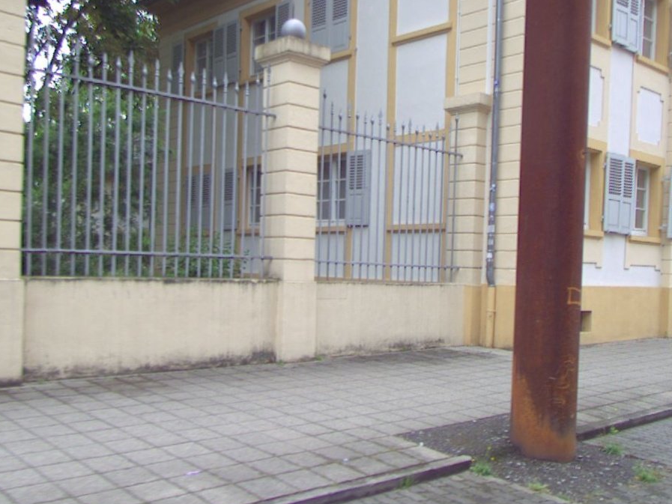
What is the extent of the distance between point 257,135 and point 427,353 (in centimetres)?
371

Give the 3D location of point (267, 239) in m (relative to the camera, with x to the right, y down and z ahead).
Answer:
(-0.87, -0.15, 9.32)

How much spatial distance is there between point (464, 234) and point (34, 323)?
6.93 meters

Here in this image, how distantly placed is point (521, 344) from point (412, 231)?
23.0 feet

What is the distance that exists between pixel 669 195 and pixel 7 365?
42.0ft

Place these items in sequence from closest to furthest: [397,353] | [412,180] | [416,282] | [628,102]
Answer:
1. [397,353]
2. [416,282]
3. [412,180]
4. [628,102]

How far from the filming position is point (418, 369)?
29.3ft

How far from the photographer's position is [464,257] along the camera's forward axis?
38.6 feet

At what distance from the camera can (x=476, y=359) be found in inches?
395

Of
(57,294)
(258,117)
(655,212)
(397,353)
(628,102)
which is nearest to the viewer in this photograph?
(57,294)

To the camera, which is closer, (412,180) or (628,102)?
(412,180)

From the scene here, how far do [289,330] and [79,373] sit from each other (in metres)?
2.71

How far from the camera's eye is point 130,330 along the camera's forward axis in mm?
7727

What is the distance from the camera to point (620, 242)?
44.9 ft

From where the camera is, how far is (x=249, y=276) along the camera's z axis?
8901 millimetres

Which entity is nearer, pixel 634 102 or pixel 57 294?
pixel 57 294

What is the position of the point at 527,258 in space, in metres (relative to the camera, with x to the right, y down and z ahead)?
(1.48, 0.05, 5.94)

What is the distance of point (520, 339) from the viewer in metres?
6.00

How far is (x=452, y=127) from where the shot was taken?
12040 mm

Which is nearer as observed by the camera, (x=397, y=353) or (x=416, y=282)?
(x=397, y=353)

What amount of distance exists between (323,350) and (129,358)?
2.82m

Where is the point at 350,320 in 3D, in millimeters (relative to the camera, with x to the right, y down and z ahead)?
(190, 890, 10043)

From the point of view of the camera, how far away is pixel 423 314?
11040 millimetres
